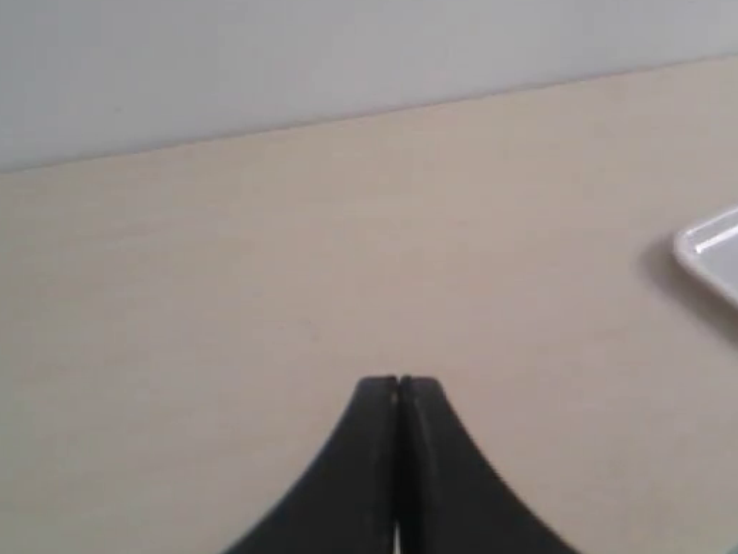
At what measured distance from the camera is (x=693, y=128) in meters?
0.540

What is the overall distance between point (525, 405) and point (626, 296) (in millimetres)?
104

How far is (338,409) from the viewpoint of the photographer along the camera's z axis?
0.355 m

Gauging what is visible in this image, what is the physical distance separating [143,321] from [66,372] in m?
0.048

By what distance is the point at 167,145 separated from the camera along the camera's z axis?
558mm

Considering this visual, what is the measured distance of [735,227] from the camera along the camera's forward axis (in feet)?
1.457

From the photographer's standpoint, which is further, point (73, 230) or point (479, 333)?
point (73, 230)

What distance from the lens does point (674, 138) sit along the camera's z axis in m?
0.531

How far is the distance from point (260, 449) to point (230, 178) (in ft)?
0.783

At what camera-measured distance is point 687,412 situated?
345 millimetres

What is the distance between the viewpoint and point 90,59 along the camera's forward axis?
49.9 centimetres

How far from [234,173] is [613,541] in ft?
1.170

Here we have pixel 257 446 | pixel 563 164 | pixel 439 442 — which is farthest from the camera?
pixel 563 164

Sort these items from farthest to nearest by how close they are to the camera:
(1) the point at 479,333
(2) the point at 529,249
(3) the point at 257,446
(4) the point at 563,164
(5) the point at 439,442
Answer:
1. (4) the point at 563,164
2. (2) the point at 529,249
3. (1) the point at 479,333
4. (3) the point at 257,446
5. (5) the point at 439,442

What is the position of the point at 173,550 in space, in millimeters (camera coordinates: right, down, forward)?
(-82, 115, 308)

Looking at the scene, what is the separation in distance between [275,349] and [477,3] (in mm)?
320

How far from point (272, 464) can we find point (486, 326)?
0.138 metres

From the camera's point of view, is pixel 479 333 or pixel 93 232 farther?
pixel 93 232

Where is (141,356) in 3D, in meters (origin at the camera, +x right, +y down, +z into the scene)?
(-0.123, 0.043, 0.391)

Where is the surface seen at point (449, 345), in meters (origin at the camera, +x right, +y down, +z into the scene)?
(0.044, 0.037, 0.384)

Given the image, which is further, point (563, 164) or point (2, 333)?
point (563, 164)

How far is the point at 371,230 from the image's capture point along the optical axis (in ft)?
1.519

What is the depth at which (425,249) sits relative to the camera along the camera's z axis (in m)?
0.446
